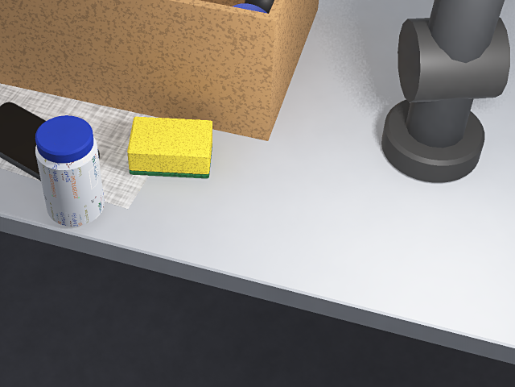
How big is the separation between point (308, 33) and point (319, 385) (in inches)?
32.75

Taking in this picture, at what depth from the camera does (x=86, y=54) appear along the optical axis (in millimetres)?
1046

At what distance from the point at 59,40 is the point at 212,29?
0.612ft

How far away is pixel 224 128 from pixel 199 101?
4.5cm

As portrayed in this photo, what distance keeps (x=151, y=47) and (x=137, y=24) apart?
3.2 cm

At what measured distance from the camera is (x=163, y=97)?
41.81 inches

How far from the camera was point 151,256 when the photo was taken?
956 millimetres

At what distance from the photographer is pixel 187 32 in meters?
0.984

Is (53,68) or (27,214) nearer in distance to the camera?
(27,214)

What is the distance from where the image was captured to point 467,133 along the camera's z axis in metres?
1.038

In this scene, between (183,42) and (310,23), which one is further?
(310,23)

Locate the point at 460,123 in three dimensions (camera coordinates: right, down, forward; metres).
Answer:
(0.218, -0.075, 1.002)

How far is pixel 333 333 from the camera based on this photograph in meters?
1.882

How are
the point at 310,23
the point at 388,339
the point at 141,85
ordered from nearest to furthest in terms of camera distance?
the point at 141,85, the point at 310,23, the point at 388,339

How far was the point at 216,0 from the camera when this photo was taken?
1.239m

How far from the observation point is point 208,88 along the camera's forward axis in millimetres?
1034

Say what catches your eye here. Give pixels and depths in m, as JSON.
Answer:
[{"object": "jar", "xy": [69, 170], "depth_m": 0.905}]

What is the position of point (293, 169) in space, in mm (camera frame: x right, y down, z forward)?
(40, -26, 1040)
